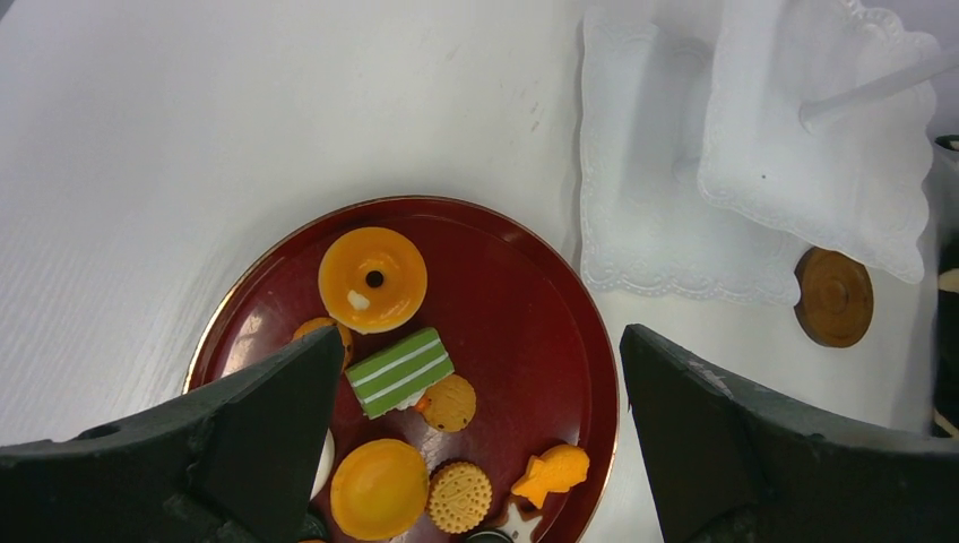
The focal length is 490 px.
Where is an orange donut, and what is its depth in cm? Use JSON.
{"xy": [371, 266], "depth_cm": 32.2}
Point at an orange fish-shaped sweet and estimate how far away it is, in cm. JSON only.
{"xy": [558, 470], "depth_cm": 36.7}
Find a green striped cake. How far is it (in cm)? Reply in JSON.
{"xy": [390, 378], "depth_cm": 31.9}
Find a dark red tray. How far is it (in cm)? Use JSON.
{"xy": [508, 306], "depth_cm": 38.3}
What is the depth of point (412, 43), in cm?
37.9
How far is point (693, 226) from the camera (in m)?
0.455
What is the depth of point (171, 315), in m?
0.305
